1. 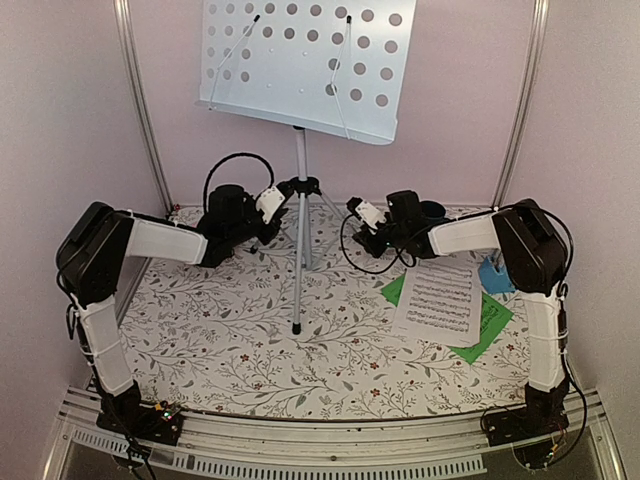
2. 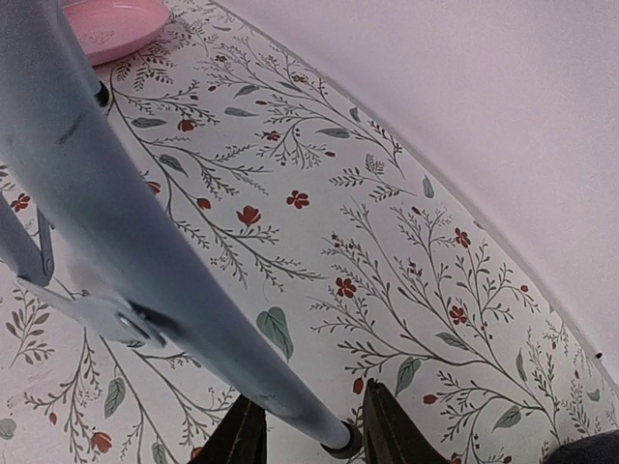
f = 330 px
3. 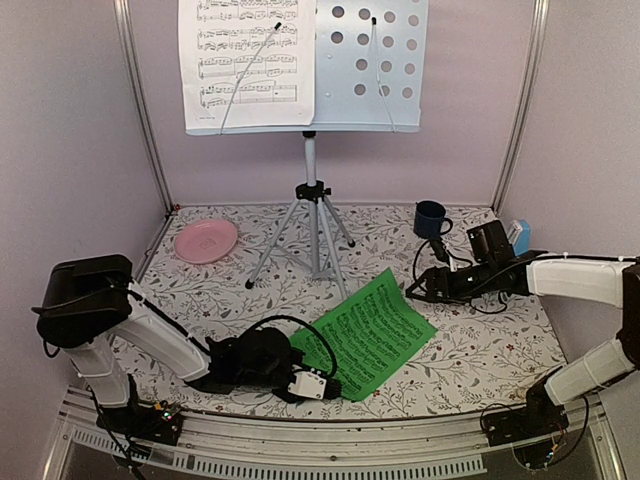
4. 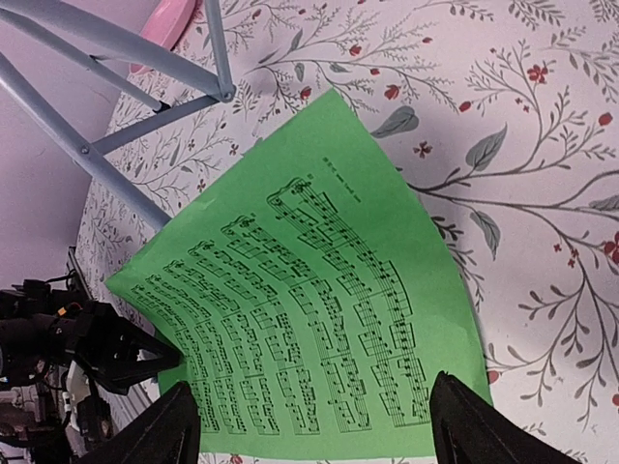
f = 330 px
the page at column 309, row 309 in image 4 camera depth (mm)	215
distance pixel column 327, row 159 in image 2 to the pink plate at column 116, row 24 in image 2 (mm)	348
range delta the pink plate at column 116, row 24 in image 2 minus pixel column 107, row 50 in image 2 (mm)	71
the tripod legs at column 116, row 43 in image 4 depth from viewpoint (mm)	181
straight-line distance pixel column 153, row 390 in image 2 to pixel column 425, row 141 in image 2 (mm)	326
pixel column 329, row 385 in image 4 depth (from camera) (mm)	199
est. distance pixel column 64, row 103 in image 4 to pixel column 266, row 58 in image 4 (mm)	592
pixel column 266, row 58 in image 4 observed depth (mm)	292
